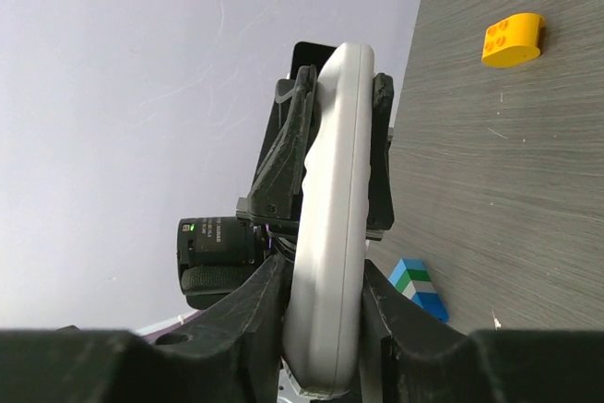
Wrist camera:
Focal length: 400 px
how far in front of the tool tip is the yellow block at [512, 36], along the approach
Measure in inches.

roughly 12 inches

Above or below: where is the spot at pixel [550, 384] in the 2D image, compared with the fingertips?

below

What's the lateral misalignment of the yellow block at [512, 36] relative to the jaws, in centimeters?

right: 18 centimeters

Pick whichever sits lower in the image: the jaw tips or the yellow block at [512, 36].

the jaw tips

